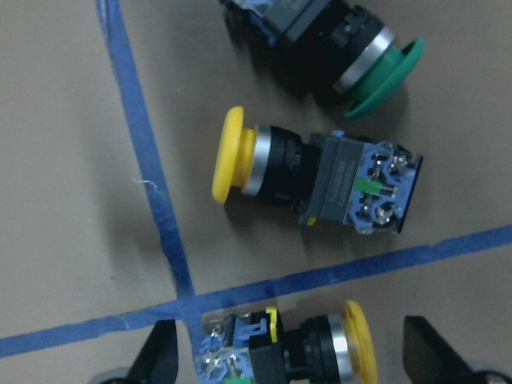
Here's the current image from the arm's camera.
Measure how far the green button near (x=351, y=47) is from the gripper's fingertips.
11.5 cm.
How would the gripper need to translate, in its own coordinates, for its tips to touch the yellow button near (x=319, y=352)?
Right by 1.4 cm, down by 0.9 cm, back by 0.4 cm.
